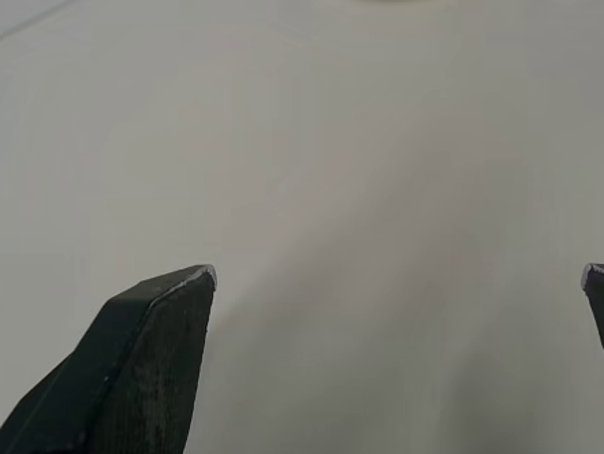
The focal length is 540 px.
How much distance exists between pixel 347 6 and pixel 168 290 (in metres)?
0.206

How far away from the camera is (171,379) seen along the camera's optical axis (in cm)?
8.0

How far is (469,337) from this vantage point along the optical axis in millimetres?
140

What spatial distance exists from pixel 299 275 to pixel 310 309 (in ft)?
0.043

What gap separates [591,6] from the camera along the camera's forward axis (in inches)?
9.46

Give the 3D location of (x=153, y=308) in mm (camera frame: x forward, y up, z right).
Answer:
(76, -11, -20)

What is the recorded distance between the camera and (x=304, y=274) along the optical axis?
0.533ft

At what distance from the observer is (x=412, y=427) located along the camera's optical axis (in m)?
0.130

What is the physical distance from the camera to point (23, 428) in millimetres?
60

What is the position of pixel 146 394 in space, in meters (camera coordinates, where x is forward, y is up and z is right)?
(0.070, -0.021, -0.020)

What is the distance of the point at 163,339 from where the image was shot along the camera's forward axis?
7.7 cm

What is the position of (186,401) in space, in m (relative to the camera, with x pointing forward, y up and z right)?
(0.087, -0.027, -0.018)

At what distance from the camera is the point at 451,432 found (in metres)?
0.127

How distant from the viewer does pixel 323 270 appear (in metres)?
0.163
